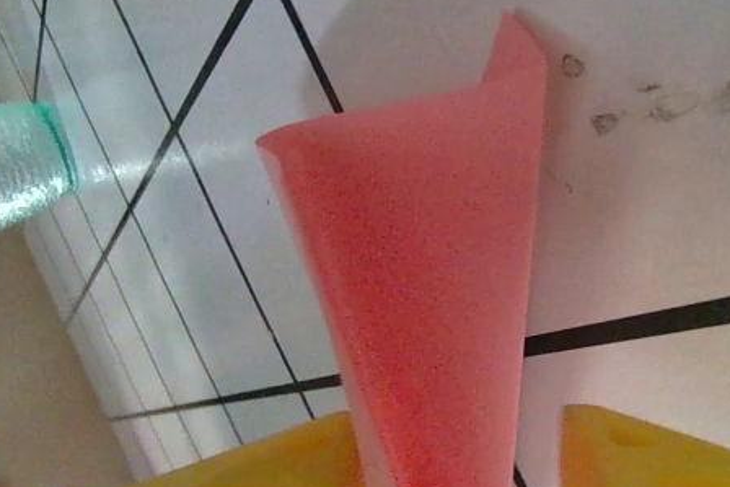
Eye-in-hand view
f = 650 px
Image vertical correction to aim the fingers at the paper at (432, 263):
up
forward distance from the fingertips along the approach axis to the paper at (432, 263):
0.4 inches
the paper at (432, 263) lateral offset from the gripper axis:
0.2 inches to the left
